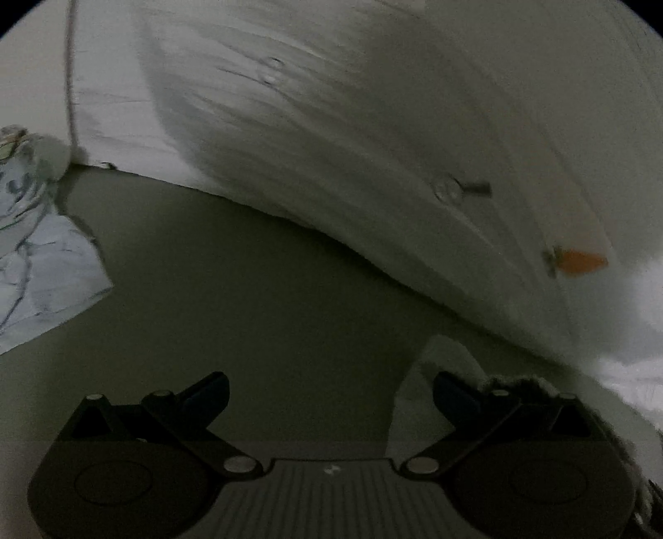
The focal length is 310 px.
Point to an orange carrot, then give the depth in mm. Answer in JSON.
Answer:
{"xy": [580, 261], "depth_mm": 209}

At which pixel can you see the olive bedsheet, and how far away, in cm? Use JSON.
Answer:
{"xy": [257, 299], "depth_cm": 26.0}

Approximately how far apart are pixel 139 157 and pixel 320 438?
16.40 inches

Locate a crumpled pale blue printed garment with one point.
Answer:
(42, 270)

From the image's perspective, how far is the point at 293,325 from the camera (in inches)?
9.97

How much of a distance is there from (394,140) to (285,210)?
0.487 ft

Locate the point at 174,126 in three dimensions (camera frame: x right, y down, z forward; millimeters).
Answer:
(-196, -210, 299)

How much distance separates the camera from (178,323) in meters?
0.214

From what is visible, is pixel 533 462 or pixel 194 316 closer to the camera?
pixel 533 462

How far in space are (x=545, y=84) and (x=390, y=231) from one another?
19.0 cm

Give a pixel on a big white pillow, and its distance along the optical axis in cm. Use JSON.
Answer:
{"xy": [373, 145], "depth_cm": 22.9}

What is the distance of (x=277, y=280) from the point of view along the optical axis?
285 millimetres

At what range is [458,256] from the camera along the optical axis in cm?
26.6

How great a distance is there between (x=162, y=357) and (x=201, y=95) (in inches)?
10.20

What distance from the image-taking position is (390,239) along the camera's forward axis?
0.286 meters

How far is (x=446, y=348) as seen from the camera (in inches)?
11.13

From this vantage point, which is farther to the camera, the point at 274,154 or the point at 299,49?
the point at 274,154

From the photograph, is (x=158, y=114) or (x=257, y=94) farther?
(x=158, y=114)

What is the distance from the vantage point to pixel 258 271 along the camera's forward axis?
0.936 feet

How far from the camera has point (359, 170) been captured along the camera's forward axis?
0.815ft

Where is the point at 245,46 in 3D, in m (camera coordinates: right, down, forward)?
(-0.081, -0.229, 0.203)
